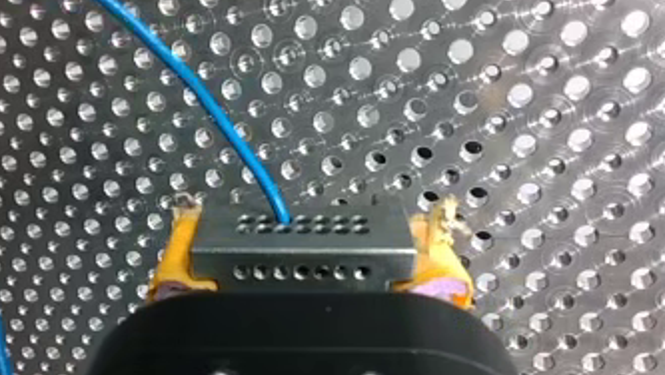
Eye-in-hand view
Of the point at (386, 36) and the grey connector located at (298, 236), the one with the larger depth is the point at (386, 36).
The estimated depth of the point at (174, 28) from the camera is 26.6 centimetres.
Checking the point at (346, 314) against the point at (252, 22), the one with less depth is the point at (346, 314).
